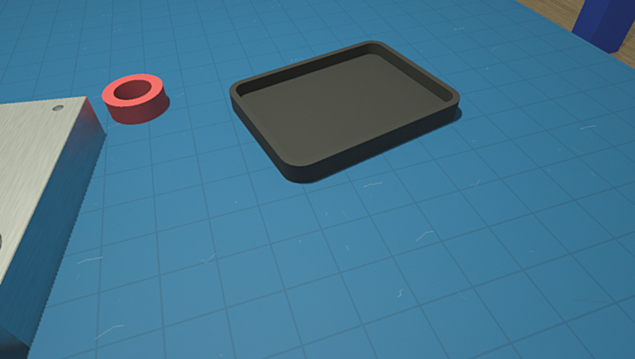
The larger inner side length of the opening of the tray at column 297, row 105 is 0.15 metres.
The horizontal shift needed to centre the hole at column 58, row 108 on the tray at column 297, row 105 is 0.22 metres.
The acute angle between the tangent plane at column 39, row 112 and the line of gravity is 90 degrees.
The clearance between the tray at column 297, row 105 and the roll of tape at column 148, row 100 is 0.06 metres.
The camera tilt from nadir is 45 degrees.
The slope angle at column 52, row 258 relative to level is 90 degrees.
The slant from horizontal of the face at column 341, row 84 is 0 degrees.
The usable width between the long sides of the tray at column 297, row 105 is 0.12 metres.
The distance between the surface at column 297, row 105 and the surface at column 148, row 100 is 0.12 metres.
